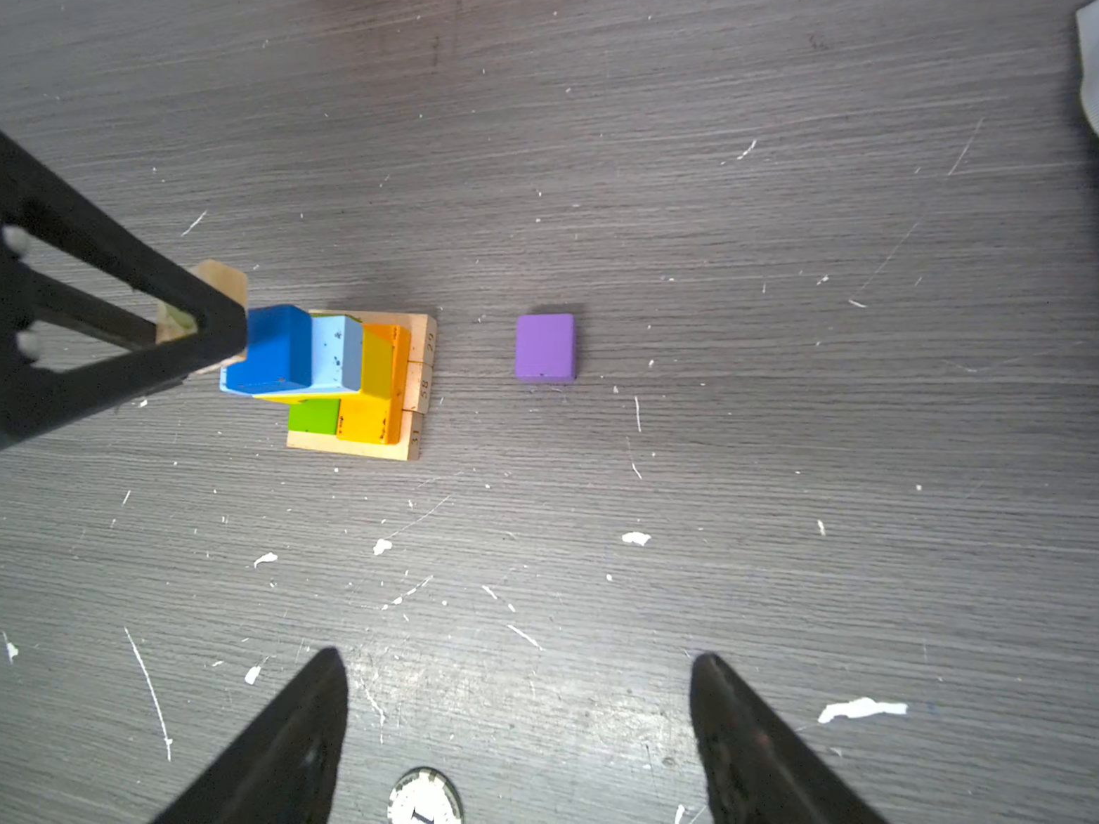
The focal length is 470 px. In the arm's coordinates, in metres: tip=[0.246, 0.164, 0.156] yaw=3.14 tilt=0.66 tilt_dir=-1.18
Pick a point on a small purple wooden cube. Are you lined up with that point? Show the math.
Small purple wooden cube: pixel (544, 354)
Where the gripper would land if it went straight down: (598, 557)
Offset right in the image ≈ -0.022 m
Offset up in the image ≈ 0.094 m
Image right, in the arm's axes = (cos(yaw), sin(yaw)) = (cos(3.14), sin(3.14)) = (-1.000, 0.002)
Image up, in the arm's axes = (-sin(yaw), cos(yaw)) = (-0.002, -1.000)
Move = offset right × image right + offset up × image up = -0.022 × (-1.000, 0.002) + 0.094 × (-0.002, -1.000) = (0.022, -0.094) m
Goal = tip + move = (0.246, 0.164) + (0.022, -0.094) = (0.268, 0.070) m
Distance to move = √(0.022² + (-0.094)²) = 0.097 m
Lined up (within 0.02 m)? 0.097 ≥ 0.02, so no
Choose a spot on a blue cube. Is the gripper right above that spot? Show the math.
Blue cube: pixel (277, 369)
Where the gripper would land if it went straight down: (598, 557)
Offset right in the image ≈ -0.113 m
Offset up in the image ≈ 0.077 m
Image right, in the arm's axes = (cos(yaw), sin(yaw)) = (cos(3.14), sin(3.14)) = (-1.000, 0.002)
Image up, in the arm's axes = (-sin(yaw), cos(yaw)) = (-0.002, -1.000)
Move = offset right × image right + offset up × image up = -0.113 × (-1.000, 0.002) + 0.077 × (-0.002, -1.000) = (0.113, -0.077) m
Goal = tip + move = (0.246, 0.164) + (0.113, -0.077) = (0.359, 0.087) m
Distance to move = √(0.113² + (-0.077)²) = 0.137 m
Lined up (within 0.02 m)? 0.137 ≥ 0.02, so no
